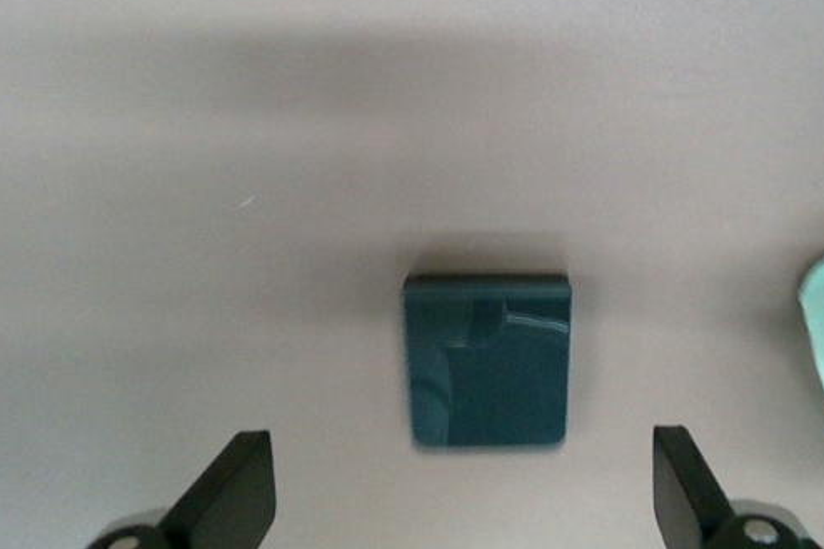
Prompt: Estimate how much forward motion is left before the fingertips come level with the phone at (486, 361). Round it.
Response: 11 cm

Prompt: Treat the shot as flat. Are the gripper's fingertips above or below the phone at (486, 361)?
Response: below

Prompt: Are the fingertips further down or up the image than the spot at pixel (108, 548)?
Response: up

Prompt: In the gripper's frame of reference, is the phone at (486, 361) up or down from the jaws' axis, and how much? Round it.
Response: down by 2 cm

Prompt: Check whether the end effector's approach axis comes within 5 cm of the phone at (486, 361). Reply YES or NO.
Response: YES

